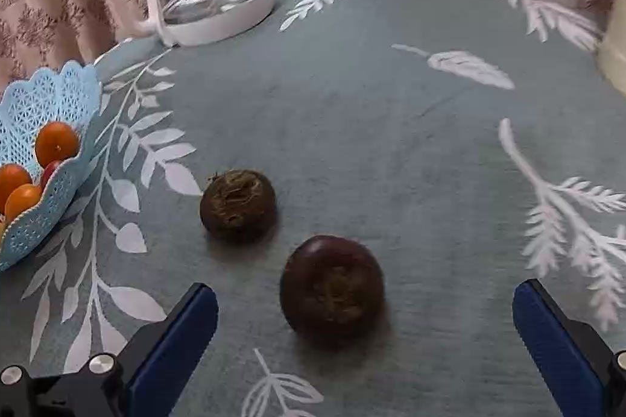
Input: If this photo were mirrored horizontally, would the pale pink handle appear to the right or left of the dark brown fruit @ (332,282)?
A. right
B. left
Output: A
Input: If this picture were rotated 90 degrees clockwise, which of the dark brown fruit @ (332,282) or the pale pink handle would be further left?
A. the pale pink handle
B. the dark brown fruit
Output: B
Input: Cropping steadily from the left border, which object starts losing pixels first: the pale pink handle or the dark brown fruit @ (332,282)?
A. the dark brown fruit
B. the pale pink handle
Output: B
